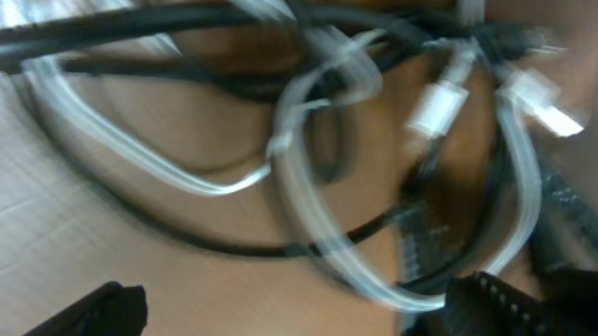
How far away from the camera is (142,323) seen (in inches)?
3.93

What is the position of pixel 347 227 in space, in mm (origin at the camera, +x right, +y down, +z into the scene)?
(23, 28, 185)

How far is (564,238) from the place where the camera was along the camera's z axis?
0.172 metres

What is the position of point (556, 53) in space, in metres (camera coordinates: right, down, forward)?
(0.106, -0.047, 0.160)

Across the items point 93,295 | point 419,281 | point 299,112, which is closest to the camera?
point 93,295

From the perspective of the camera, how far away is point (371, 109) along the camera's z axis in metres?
0.153

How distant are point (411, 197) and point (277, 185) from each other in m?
0.064

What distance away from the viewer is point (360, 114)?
153 mm

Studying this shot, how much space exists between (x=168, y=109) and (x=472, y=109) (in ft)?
0.401

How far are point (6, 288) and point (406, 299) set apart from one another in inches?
6.68

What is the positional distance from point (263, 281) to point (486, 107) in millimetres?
129

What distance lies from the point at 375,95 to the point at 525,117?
0.076m

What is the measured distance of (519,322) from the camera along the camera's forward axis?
70 millimetres

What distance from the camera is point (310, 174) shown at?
163mm

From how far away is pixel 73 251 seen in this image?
156 millimetres

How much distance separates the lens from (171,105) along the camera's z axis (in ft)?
0.434

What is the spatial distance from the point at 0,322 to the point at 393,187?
18.2cm

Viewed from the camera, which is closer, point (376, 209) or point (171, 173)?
point (171, 173)

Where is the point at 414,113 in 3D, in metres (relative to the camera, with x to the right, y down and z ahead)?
(0.047, -0.022, 0.159)

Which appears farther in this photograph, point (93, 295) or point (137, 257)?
point (137, 257)

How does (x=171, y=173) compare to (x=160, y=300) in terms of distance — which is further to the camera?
(x=160, y=300)

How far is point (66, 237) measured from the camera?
15.1cm

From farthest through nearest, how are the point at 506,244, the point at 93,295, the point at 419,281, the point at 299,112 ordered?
the point at 506,244, the point at 419,281, the point at 299,112, the point at 93,295
